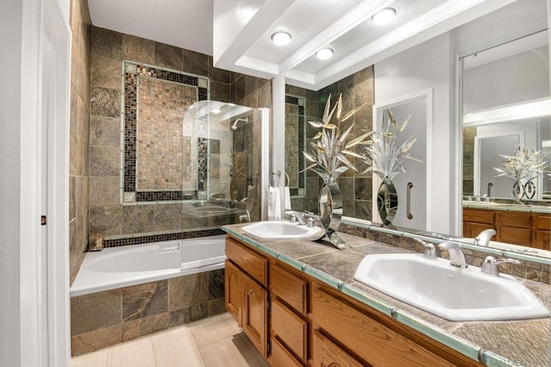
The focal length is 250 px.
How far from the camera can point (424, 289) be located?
3.34 feet

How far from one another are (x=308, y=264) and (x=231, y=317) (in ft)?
5.02

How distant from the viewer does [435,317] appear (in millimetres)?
651

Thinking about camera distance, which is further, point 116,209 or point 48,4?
point 116,209

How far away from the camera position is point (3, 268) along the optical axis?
84 centimetres

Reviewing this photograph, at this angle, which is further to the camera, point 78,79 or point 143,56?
point 143,56

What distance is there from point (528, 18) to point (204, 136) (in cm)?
224

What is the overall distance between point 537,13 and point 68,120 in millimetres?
2416

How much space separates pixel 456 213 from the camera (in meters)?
1.15

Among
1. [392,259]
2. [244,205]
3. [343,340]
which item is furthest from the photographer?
[244,205]

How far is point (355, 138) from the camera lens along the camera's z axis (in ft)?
5.15

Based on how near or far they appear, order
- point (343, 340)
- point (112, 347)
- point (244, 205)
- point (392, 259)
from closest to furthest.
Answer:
point (343, 340), point (392, 259), point (112, 347), point (244, 205)

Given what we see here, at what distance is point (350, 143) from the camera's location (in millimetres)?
1569

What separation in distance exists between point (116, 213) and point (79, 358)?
135cm

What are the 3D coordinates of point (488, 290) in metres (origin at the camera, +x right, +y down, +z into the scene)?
(0.73, 0.37, 0.85)

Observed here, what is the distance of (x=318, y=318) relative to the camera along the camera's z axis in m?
1.02

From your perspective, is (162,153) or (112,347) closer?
(112,347)

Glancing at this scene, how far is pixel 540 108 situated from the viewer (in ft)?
2.97

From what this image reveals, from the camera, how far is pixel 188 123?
2.56 m

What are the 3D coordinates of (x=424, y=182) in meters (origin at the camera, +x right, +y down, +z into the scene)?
(0.75, -0.01, 1.26)

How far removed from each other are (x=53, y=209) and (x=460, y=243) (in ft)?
7.15

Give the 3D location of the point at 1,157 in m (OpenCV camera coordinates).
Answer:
(-0.91, -0.09, 0.84)

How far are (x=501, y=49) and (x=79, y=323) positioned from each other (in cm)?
283
